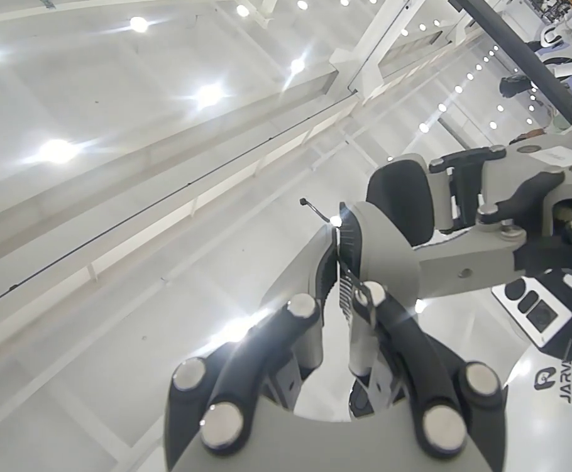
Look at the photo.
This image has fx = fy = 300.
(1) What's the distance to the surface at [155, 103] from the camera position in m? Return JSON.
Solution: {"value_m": 3.63}
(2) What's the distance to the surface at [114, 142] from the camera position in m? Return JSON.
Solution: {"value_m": 3.41}
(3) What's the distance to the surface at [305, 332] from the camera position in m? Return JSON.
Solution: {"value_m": 0.08}
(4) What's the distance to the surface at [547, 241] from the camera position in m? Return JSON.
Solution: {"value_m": 0.12}
